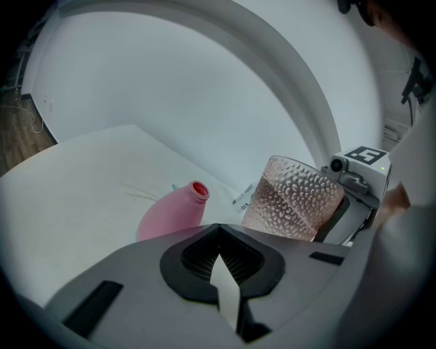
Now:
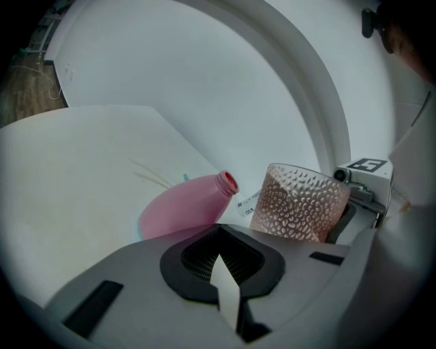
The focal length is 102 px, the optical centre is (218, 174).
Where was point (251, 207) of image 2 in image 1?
[245, 202]
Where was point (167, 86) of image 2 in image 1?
[144, 101]
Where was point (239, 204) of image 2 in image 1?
[234, 202]
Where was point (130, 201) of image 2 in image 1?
[126, 219]
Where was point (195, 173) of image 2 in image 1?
[183, 181]
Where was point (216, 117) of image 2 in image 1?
[197, 122]
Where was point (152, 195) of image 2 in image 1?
[145, 210]
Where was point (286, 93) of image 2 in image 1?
[261, 85]
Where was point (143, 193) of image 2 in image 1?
[136, 211]
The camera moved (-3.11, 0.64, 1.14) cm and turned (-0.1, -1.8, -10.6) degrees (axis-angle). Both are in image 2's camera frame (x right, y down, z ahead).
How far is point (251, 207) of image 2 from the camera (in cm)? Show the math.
Match in image 1: (245, 202)
Lens distortion: small
Corrected for the turn = (245, 202) rotated by (0.1, 1.8, 10.6) degrees = (243, 207)
Parallax in x = 243 - 251 = -8 px, too small to triangulate
Estimated depth ~ 40.4 cm
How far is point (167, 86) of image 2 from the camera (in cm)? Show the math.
Match in image 1: (144, 101)
Lens distortion: too large to triangulate
Estimated depth ~ 38.0 cm
